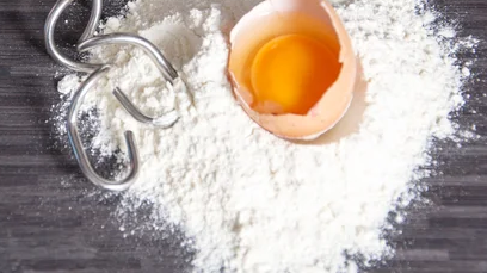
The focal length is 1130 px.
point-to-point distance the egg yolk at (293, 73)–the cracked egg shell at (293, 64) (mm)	3
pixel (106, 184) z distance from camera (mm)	384
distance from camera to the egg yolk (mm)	386
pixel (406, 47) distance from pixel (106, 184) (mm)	118
